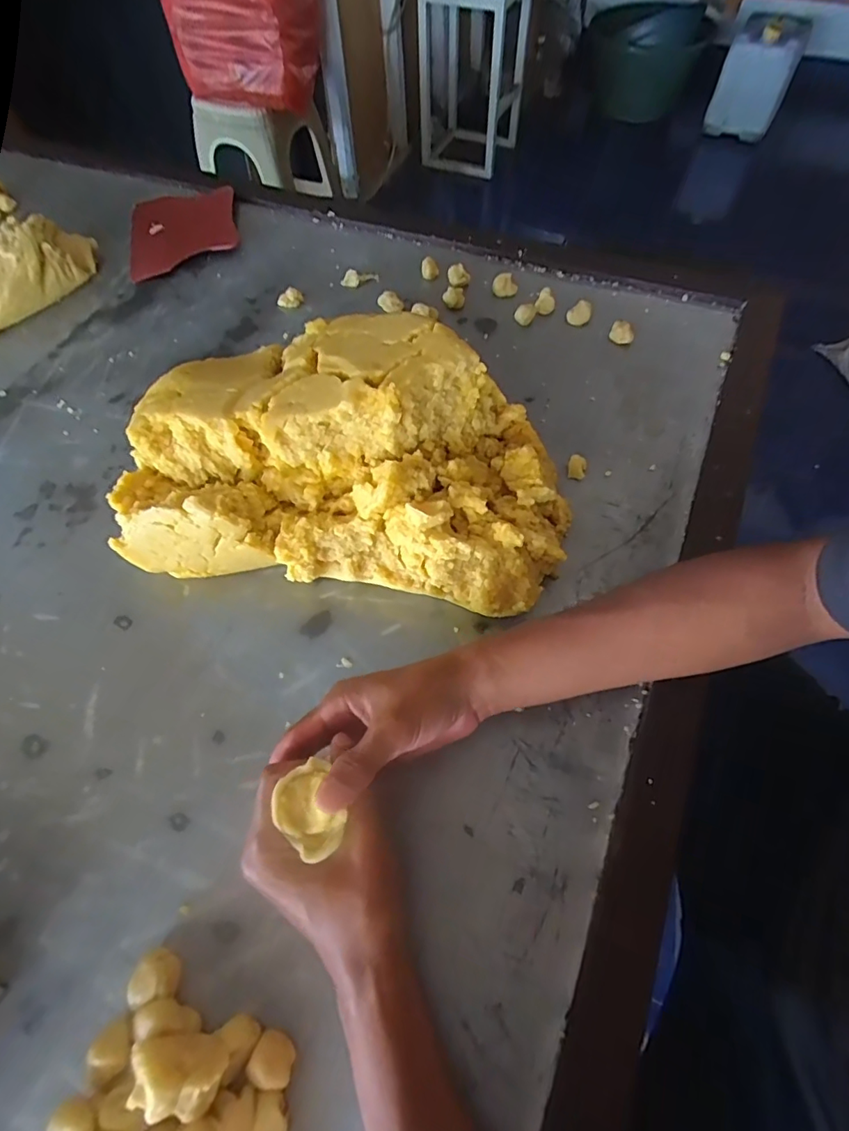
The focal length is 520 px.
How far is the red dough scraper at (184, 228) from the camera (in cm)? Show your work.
Edge pixels: (130, 248), (238, 230)
Real size ≈ 13.8 cm
Apparent size = √((238 - 130)² + (248 - 230)²) = 109 px
Depth = focal length × real size / apparent size = 520 × 13.8 / 109 = 65.8 cm
